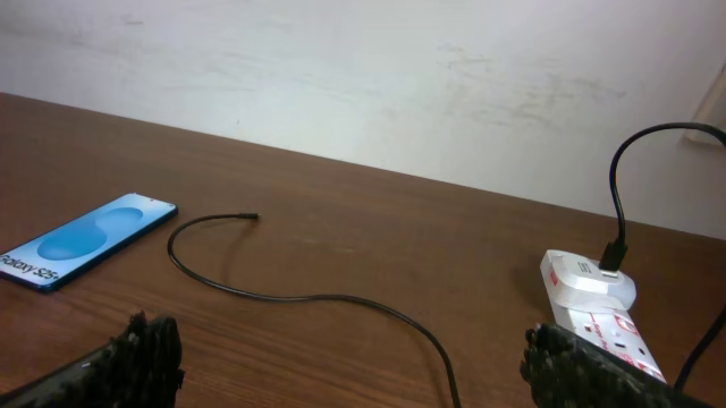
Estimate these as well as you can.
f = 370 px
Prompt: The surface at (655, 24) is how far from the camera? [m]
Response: Around 0.470 m.

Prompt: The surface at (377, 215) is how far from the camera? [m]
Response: Around 0.496 m.

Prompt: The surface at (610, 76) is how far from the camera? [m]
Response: Around 0.506 m.

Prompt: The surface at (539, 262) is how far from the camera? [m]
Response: Around 0.450 m.

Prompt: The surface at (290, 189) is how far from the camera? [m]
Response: Around 0.530 m.

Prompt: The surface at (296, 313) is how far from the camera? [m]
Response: Around 0.327 m.

